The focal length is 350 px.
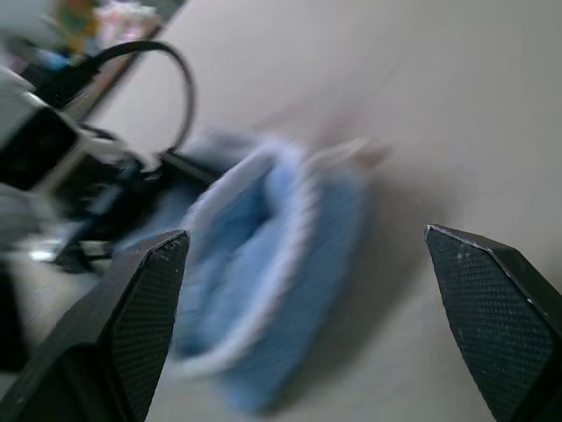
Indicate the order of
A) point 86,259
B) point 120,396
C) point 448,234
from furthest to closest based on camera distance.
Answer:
point 86,259 → point 448,234 → point 120,396

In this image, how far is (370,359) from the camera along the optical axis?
12.4cm

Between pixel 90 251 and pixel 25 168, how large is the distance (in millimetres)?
51

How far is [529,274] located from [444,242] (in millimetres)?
25

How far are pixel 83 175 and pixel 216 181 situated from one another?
71mm

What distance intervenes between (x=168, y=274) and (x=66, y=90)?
13.5 cm

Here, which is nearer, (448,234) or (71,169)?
(448,234)

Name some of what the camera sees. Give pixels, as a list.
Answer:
- towel [262, 256]

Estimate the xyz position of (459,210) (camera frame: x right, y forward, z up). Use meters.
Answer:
(0.071, 0.134, 0.000)

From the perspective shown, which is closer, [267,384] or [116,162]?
[267,384]

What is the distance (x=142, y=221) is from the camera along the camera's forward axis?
19.3 cm

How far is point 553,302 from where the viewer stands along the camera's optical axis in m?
0.06

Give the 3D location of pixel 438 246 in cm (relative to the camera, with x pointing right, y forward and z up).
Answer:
(4.5, 9.5, -1.0)

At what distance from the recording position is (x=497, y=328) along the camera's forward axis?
6.9 cm

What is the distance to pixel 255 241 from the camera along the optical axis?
0.15 m

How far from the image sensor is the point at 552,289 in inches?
2.56

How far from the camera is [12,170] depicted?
0.16 m

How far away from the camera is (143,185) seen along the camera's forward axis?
0.19m
